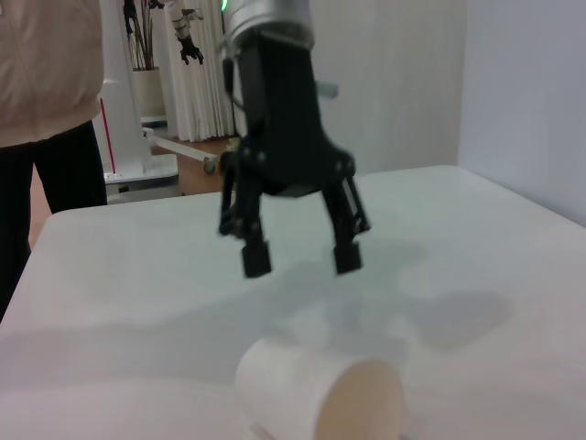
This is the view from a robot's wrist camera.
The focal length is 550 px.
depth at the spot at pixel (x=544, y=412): 14.1 in
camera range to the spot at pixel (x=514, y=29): 26.2 in
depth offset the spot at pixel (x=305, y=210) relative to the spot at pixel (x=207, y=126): -108.0 in
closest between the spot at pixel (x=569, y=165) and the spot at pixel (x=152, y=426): the spot at pixel (x=152, y=426)
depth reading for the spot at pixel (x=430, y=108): 45.9 in
